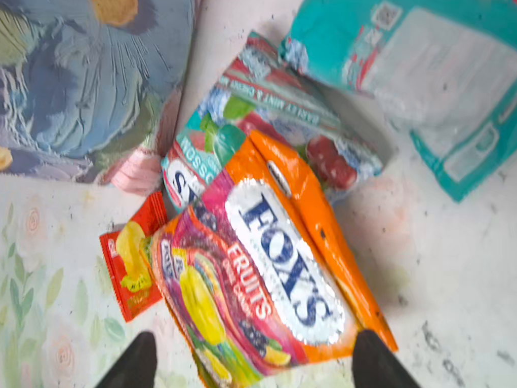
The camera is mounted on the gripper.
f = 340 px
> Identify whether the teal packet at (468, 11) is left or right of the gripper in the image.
right
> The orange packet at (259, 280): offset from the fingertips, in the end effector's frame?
right by 0.1 cm; down by 7.2 cm; forward by 9.2 cm
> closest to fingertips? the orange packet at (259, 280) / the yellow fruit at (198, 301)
the orange packet
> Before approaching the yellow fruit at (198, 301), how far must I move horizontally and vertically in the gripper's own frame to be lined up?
left by 4.0 cm; down by 10.1 cm
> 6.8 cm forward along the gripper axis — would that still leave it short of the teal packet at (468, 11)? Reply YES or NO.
YES
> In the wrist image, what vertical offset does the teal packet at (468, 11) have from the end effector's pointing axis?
up by 7.1 cm
